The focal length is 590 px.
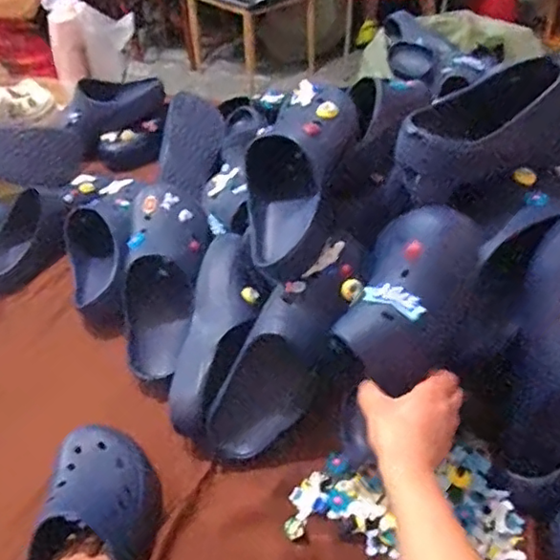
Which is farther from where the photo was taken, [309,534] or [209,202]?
[209,202]

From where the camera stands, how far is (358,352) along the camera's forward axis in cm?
57.2

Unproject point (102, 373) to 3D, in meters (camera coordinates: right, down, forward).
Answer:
(-0.282, 0.148, 0.936)

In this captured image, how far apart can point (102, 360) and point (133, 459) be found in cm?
27.5

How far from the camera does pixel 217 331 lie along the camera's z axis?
2.473ft

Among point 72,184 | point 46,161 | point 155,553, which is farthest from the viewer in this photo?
point 46,161

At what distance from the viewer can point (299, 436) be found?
70.6 centimetres

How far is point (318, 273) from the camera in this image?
2.229 feet

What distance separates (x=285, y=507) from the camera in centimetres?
66.4

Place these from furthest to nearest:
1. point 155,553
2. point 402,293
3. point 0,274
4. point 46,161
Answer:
point 46,161
point 0,274
point 155,553
point 402,293

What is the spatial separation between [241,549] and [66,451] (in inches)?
8.73

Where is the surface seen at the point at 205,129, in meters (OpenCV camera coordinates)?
(-0.143, -0.290, 1.134)

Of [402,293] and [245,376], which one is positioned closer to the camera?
[402,293]

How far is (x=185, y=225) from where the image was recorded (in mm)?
847

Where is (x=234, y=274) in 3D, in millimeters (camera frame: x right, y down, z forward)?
(-60, -7, 778)

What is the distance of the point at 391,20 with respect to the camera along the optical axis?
5.624 ft

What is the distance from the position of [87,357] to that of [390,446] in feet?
1.90

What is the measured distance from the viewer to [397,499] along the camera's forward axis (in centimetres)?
47.4

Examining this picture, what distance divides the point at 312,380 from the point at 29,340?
473mm

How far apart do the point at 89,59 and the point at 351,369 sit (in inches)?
37.90

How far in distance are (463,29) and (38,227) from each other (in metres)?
1.36

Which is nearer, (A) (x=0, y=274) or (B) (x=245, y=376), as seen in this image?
(B) (x=245, y=376)

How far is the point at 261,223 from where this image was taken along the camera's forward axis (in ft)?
2.37
